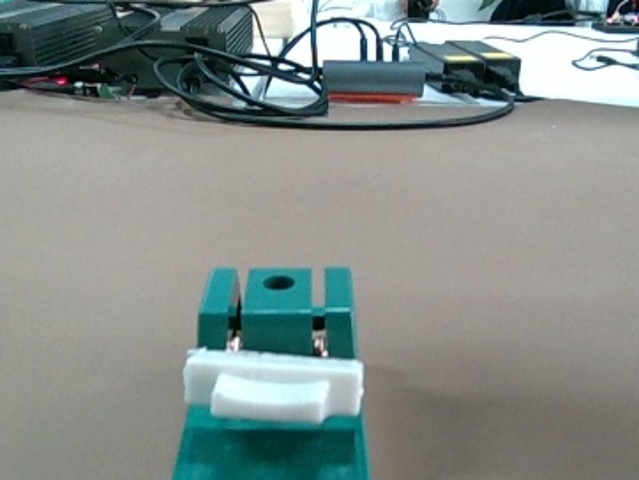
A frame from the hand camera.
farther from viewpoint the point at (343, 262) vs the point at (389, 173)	The point at (389, 173).
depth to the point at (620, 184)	16 in.
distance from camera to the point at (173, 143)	19 in.
